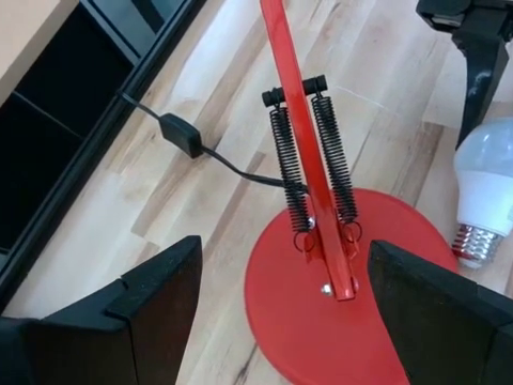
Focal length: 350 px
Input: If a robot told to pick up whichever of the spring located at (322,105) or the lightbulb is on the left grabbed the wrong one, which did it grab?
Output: the lightbulb
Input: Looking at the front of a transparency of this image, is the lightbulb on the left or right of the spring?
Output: right
